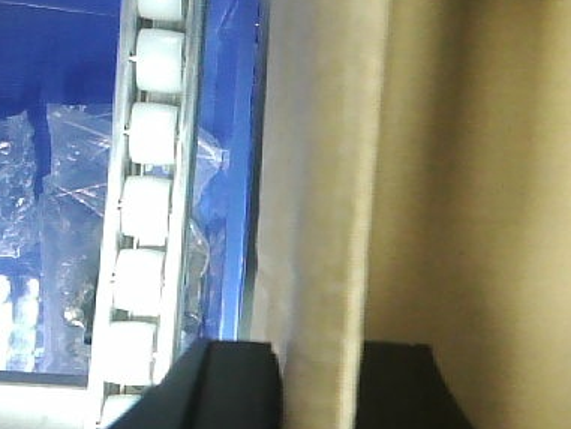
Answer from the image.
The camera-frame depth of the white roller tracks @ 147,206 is 0.365 metres.
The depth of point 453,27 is 0.326 metres.
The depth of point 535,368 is 0.324 metres.
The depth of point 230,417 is 0.094 metres.
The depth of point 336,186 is 0.083 metres.
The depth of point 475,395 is 0.323 metres.
